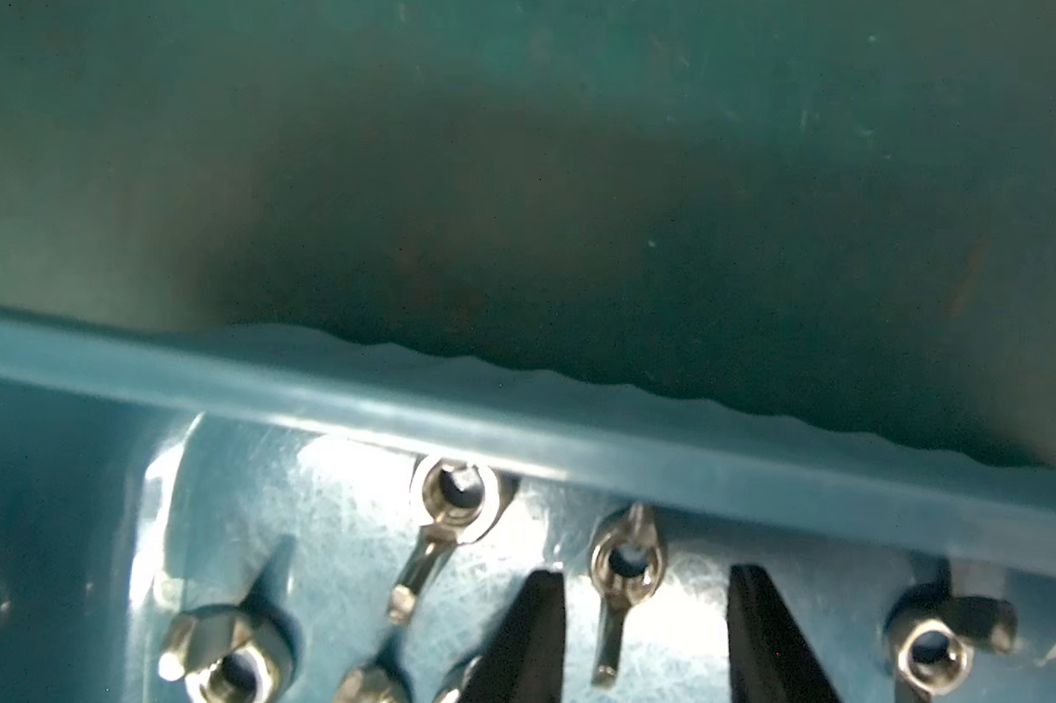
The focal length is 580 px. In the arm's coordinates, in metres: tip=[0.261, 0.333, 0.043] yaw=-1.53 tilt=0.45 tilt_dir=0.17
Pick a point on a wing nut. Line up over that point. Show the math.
Wing nut: at (623, 564)
Where the gripper would land: (638, 548)
Error right in the picture ≈ -0.003 m
Error up in the picture ≈ -0.005 m
Picture right, in the arm's axes = (cos(yaw), sin(yaw)) = (cos(-1.53), sin(-1.53)) = (0.041, -0.999)
Picture up, in the arm's axes = (-sin(yaw), cos(yaw)) = (0.999, 0.041)
Move = error right × picture right + error up × picture up = -0.003 × (0.041, -0.999) + (-0.005) × (0.999, 0.041) = (-0.005, 0.003) m
New position = tip + move = (0.261, 0.333) + (-0.005, 0.003) = (0.256, 0.336) m
Distance to move = √((-0.005)² + 0.003²) = 0.006 m
Already lined up (within 0.02 m)? 0.006 < 0.02, so yes
